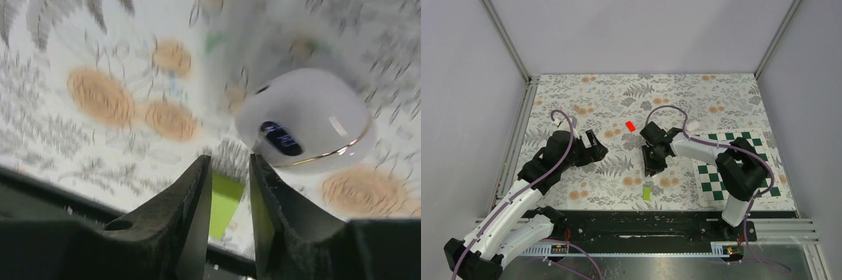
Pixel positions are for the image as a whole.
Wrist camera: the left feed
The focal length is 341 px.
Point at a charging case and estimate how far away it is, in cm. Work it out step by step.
Position in the image: (305, 118)
Edge pixels: (266, 83), (348, 165)
Size in the image = sqrt((348 - 266)**2 + (165 - 83)**2) = 116 px
Actual size ~ 4.7 cm
Distance = focal length * actual size / size in the image = 341 * 4.7 / 116 = 13.8 cm
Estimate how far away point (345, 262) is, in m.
0.04
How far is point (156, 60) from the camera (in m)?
0.16
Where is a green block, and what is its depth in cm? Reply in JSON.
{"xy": [224, 200], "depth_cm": 19.0}
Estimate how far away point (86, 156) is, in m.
0.23
